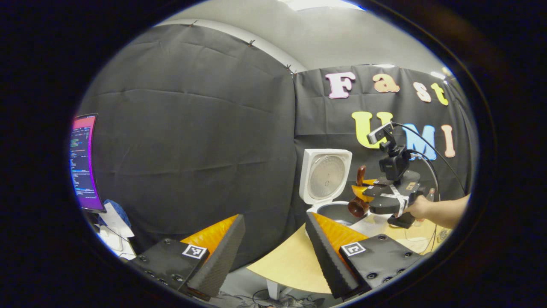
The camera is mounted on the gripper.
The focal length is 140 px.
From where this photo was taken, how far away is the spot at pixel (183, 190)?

0.528 m

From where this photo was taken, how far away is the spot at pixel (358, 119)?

0.896 m

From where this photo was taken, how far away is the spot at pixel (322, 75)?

1.135 m

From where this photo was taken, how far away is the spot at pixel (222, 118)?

0.687 m

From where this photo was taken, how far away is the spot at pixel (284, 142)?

1.120 m

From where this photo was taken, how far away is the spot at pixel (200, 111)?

0.576 m

